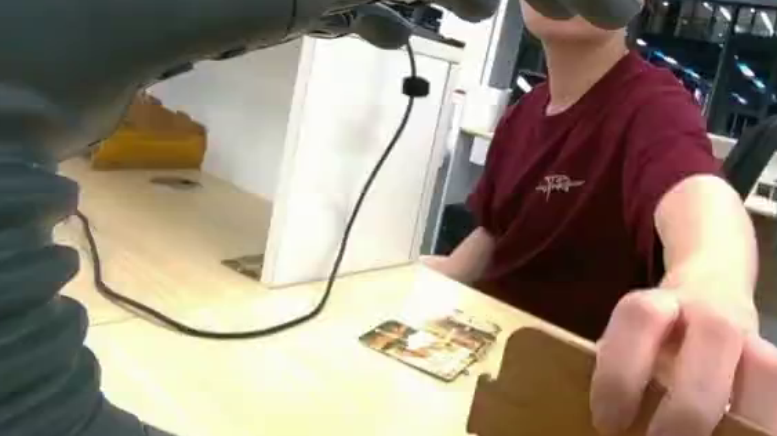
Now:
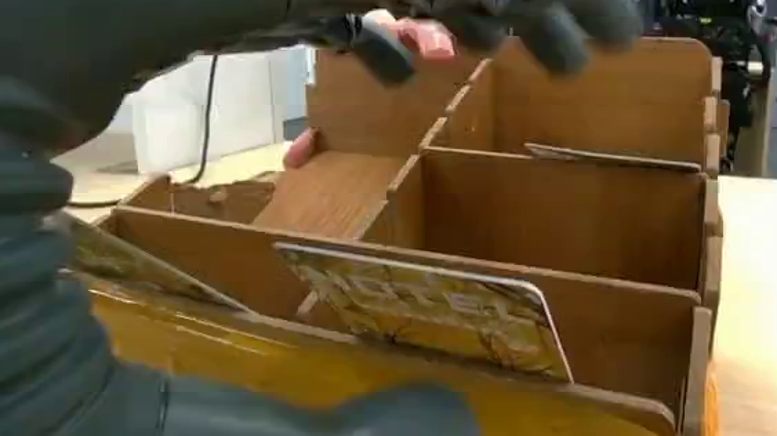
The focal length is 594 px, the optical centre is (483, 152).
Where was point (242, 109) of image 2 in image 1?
[386, 225]
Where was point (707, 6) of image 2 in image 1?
out of view
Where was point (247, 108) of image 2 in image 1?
[392, 224]
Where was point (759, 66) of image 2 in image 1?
out of view
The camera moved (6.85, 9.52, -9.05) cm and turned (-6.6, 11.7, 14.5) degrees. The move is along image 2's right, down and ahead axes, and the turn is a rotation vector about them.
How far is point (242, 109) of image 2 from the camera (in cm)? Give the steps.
Same point in image 1: (386, 225)
Lens distortion: small
Corrected for the turn = (386, 225) rotated by (6.6, -11.7, -14.5) degrees = (272, 197)
Disparity in y = 197 - 109 = 88 px
Pixels from centre = 197 - 152 = 45 px
Depth = (focal length · move down - pixels from centre · move ahead) / disparity = (594 · 9.52 - 45 · (-9.05)) / 88 = (5654.88 - (-407.25)) / 88 = 6062.13 / 88 = 68.9 cm
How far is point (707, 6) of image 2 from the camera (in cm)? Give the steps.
Same point in image 1: out of view, so can't triangulate
Estimated depth ≈ 191.7 cm
